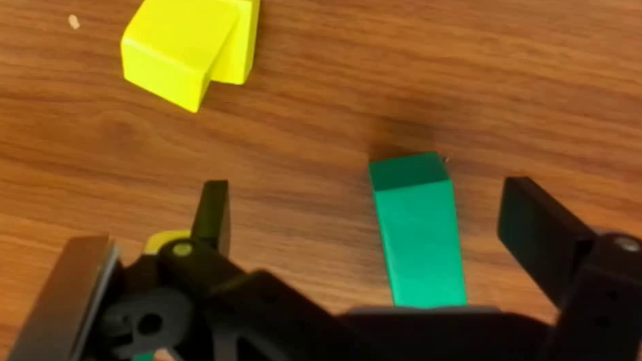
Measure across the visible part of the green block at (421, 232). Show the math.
Real size ≈ 2.8 cm
Edges: (382, 239), (457, 227)
Size in pixels = √((457 − 382)² + (239 − 227)²) = 76 px
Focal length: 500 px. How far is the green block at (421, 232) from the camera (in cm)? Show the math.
Depth = focal length × real size / size in pixels = 500 × 2.8 / 76 = 18.4 cm
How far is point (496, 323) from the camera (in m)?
0.096
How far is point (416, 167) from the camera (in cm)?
20.1
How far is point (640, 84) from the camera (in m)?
0.197
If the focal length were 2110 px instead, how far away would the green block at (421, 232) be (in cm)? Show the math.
Depth = focal length × real size / size in pixels = 2110 × 2.8 / 76 = 77.7 cm
